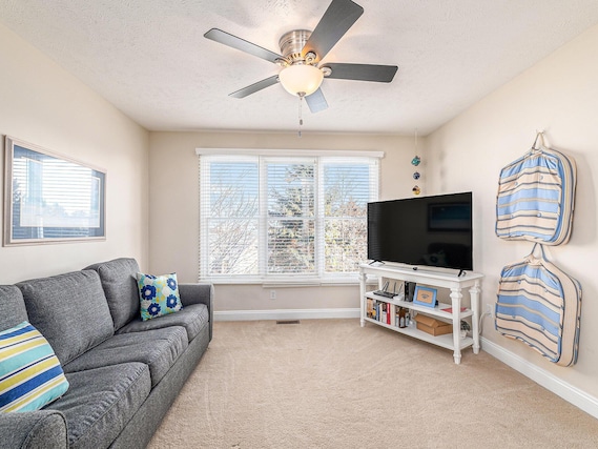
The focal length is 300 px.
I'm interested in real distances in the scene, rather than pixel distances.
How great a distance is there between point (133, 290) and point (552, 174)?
3.44 m

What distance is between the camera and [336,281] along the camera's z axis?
396 cm

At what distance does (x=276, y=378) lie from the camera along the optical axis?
97.0 inches

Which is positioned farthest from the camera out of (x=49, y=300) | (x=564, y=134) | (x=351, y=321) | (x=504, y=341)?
(x=351, y=321)

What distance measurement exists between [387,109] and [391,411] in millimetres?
2783

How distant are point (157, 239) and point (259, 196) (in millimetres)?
1424

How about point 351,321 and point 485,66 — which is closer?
point 485,66

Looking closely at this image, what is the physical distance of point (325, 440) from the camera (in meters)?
1.75

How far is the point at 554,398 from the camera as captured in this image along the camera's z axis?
7.04 ft

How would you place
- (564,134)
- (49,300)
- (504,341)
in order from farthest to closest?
(504,341), (564,134), (49,300)

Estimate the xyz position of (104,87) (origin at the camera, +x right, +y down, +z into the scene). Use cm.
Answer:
(-174, -122, 268)

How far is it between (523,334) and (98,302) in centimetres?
323

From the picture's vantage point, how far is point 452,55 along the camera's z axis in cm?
218

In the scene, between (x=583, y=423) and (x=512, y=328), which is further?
(x=512, y=328)

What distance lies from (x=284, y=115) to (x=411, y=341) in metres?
2.84

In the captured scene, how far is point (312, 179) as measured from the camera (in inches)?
157

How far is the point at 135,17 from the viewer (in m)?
1.80

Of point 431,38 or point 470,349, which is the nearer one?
point 431,38

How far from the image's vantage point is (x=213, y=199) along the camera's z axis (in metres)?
3.93

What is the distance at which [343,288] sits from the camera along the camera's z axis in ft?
13.1

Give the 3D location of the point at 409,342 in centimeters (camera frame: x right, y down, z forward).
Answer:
(118, 126, 318)

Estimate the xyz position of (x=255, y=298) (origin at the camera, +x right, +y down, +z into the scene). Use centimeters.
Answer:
(-56, 97, 392)

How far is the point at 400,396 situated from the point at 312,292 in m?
1.91
